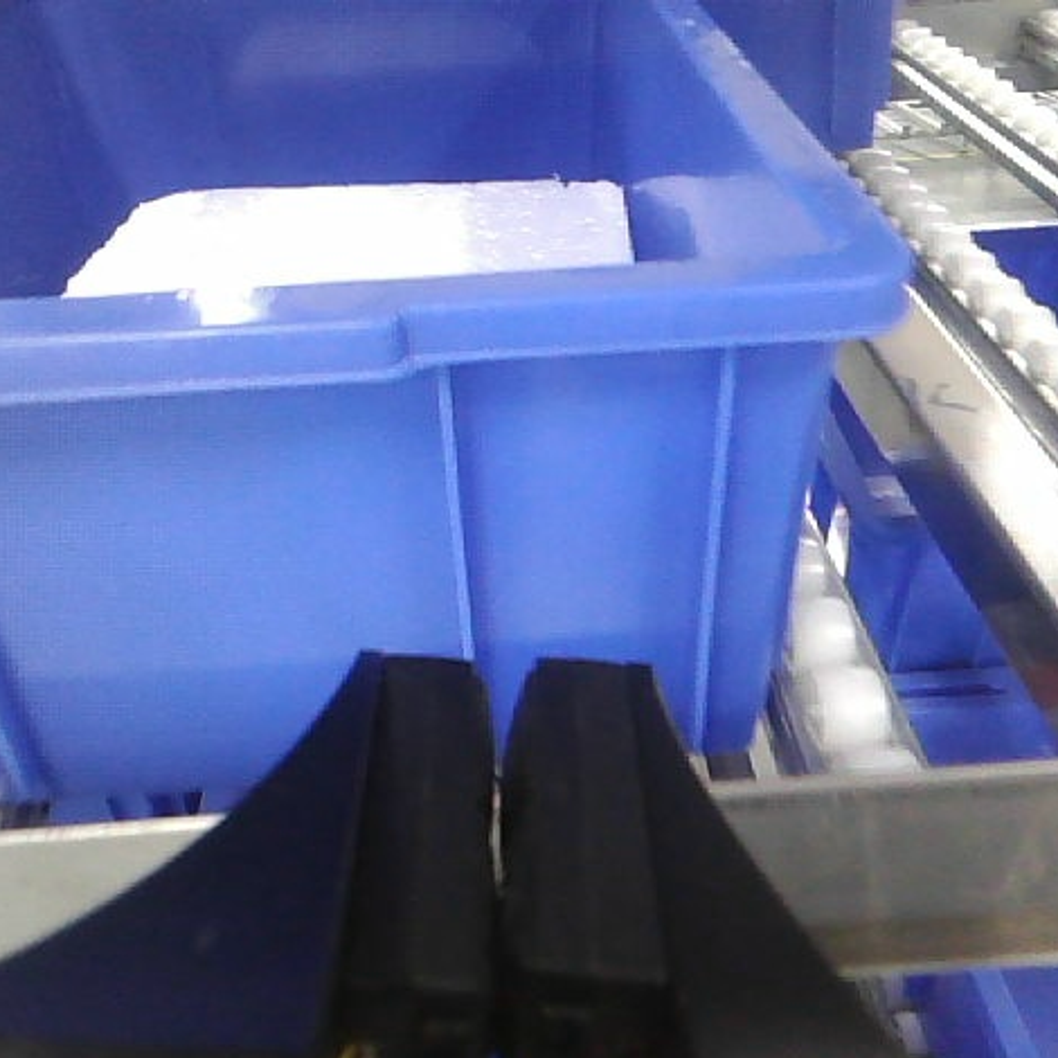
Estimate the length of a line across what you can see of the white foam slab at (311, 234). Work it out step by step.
Physical span ≈ 24.1 cm
Edges: (106, 245), (623, 219)
Apparent span = √((623 − 106)² + (245 − 219)²) = 518 px
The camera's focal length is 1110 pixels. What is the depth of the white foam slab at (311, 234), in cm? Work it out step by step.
Distance = focal length × physical span ÷ apparent span = 1110 × 24.1 ÷ 518 = 51.6 cm
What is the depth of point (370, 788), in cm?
9.2
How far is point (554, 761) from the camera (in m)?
0.097
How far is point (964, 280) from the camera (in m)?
0.619
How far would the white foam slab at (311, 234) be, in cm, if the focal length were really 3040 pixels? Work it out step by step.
Distance = focal length × physical span ÷ apparent span = 3040 × 24.1 ÷ 518 = 141.4 cm
